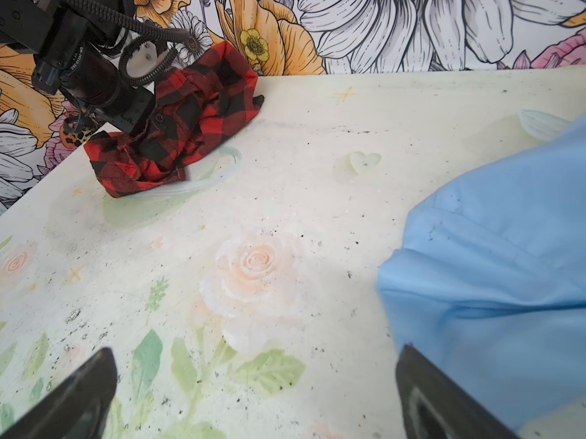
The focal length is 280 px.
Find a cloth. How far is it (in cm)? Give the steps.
Pixel: (205, 108)
Edge pixels: (104, 187), (247, 64)
Size in pixels = √((247 - 104)² + (187 - 64)²) = 189 px
Real size ≈ 27.8 cm
Distance from the camera = focal length · real size / size in pixels = 280 · 27.8 / 189 = 41.2 cm
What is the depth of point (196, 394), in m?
0.222
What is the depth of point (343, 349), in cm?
20.7
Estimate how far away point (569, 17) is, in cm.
29.4
